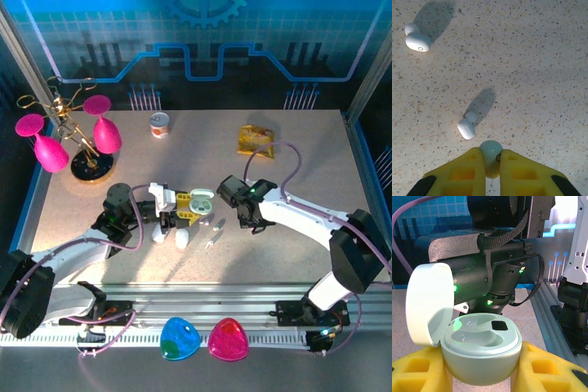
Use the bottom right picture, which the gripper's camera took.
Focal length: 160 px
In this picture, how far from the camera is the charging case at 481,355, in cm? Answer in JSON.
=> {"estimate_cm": 6.6}
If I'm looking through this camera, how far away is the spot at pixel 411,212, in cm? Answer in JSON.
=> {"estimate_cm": 63.4}
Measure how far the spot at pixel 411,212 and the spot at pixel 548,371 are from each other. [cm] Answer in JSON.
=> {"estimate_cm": 76.1}
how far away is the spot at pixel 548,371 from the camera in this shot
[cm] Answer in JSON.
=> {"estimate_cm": 7.2}
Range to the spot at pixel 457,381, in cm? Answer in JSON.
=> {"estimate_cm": 31.9}
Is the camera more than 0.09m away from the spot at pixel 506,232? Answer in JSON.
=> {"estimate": true}
